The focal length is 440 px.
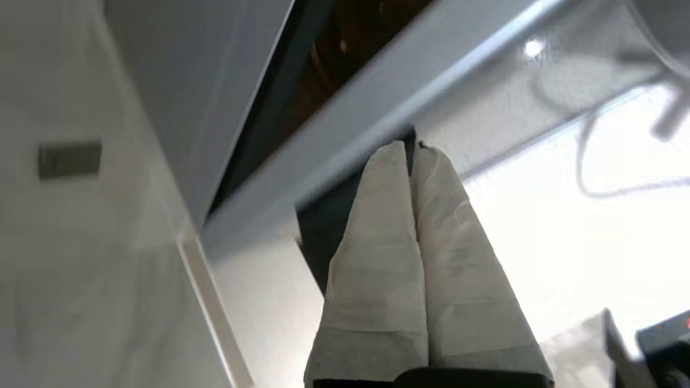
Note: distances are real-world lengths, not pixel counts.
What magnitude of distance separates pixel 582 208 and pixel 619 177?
4.4 cm

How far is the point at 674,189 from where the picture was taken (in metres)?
0.333

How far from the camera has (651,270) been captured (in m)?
0.361

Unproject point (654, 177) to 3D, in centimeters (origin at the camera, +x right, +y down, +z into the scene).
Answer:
(25.3, -1.3, 34.2)

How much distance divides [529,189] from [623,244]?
0.312ft

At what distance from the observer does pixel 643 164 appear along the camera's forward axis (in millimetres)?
345

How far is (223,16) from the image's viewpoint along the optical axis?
0.286 m

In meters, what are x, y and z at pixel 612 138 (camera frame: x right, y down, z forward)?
(0.228, -0.048, 0.358)

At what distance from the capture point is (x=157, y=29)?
0.392 metres

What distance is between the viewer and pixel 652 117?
33.3 centimetres

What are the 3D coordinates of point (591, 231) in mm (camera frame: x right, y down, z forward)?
(228, 34, 392)

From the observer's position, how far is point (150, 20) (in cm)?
40.5

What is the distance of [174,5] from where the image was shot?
34.9cm

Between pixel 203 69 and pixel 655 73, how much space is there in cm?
34.6

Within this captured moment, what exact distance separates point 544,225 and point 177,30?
0.378 metres

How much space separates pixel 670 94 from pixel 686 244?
12.1 cm

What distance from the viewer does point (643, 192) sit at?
35.1 cm

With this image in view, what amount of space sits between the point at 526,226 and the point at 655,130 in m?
0.149
